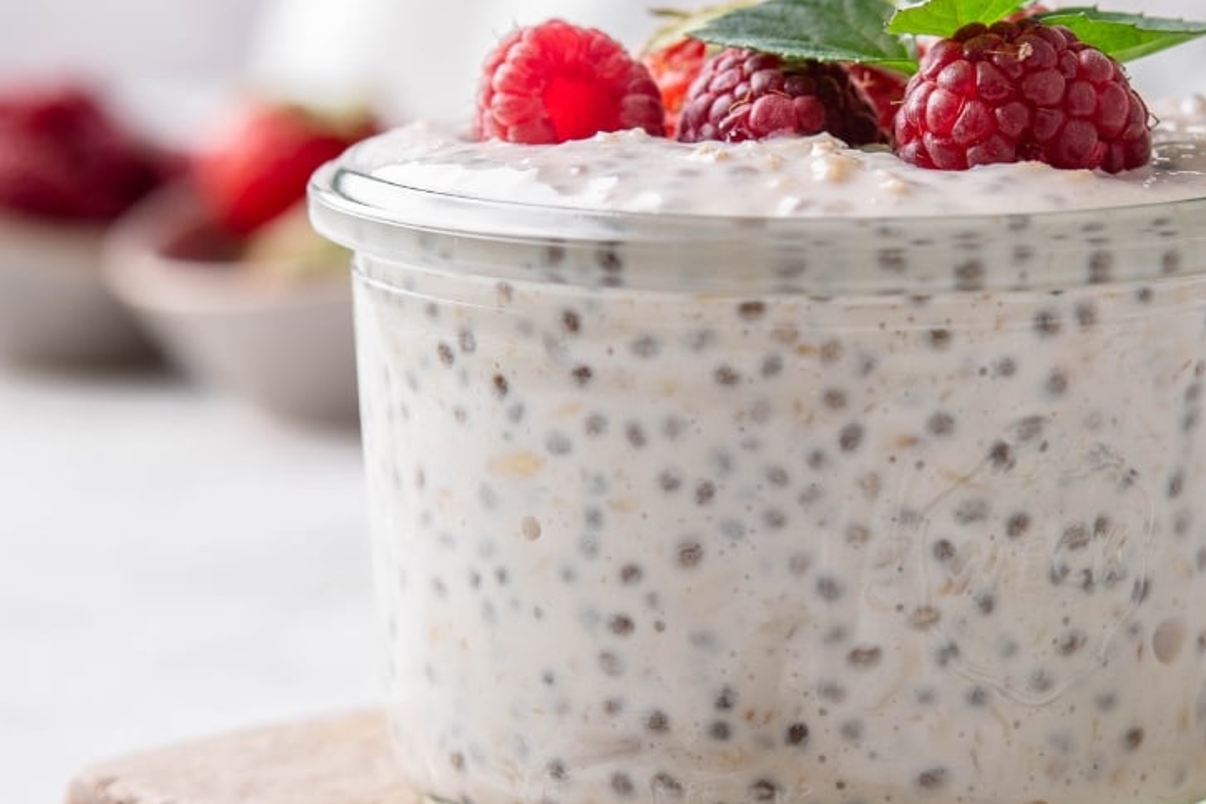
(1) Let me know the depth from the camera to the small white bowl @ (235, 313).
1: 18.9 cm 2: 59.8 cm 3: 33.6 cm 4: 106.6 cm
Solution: 2
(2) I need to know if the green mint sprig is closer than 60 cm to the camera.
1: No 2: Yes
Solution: 2
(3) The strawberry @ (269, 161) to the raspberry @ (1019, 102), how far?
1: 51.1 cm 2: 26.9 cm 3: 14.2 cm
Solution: 2
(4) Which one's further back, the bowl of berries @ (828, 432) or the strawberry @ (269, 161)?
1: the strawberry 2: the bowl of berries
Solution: 1
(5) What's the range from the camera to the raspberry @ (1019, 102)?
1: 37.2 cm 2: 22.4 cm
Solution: 1
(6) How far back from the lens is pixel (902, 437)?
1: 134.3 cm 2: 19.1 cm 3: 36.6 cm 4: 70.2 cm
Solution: 3
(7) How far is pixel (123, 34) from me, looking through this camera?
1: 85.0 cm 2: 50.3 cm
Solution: 1
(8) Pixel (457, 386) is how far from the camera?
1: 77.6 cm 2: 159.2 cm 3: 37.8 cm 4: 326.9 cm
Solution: 3
